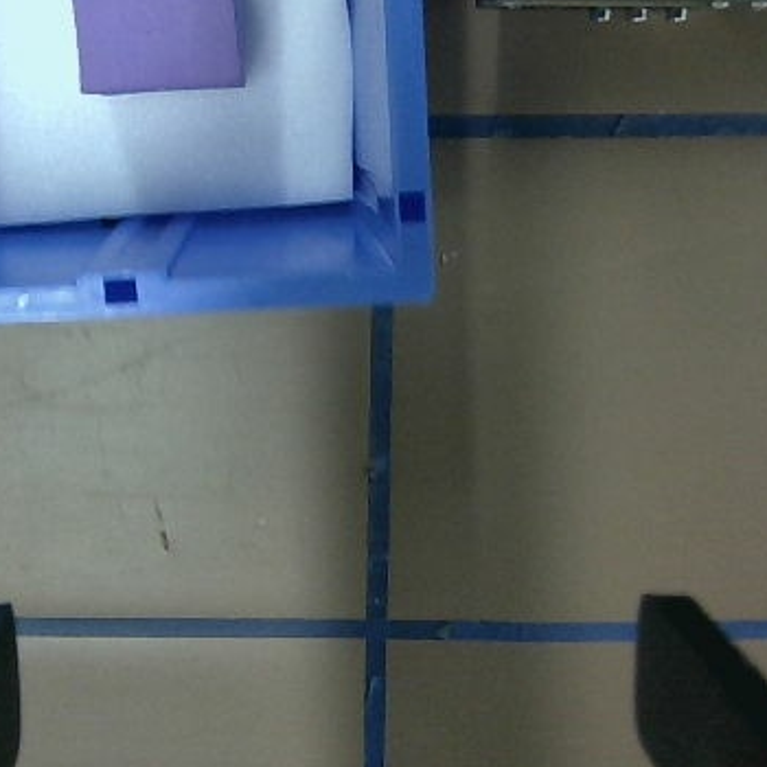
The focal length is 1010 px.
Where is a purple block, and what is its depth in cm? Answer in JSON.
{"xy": [161, 3], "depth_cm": 31.9}
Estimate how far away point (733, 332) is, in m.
0.39
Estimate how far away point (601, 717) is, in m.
0.42
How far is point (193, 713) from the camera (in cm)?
42.9
